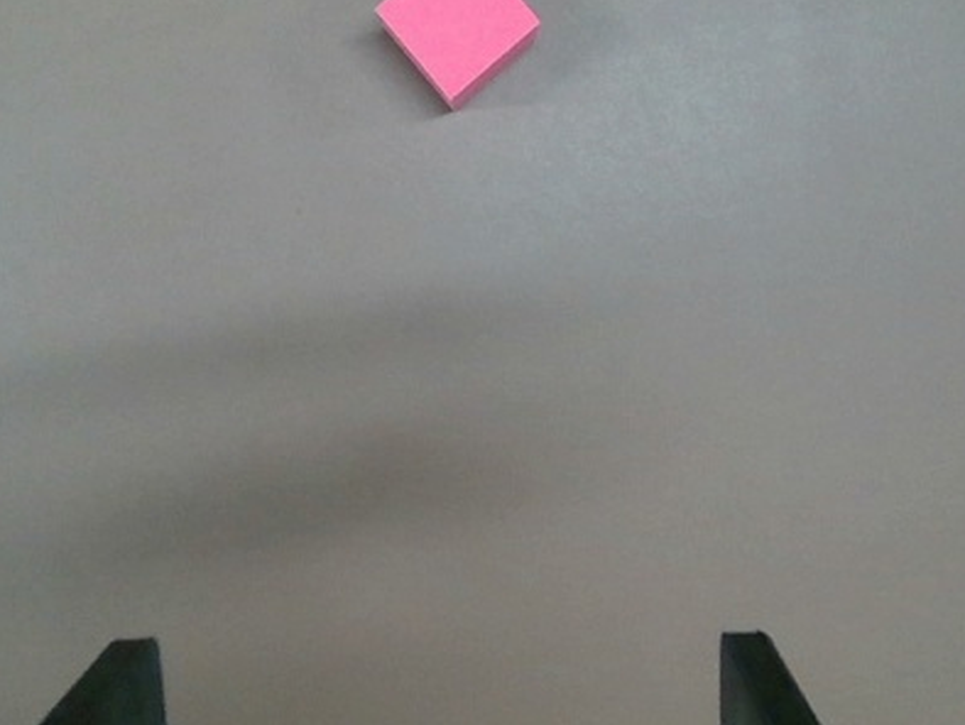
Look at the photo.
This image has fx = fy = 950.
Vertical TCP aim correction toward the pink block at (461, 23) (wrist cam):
up
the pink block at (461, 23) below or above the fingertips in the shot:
above
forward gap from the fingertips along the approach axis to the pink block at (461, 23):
32.9 cm
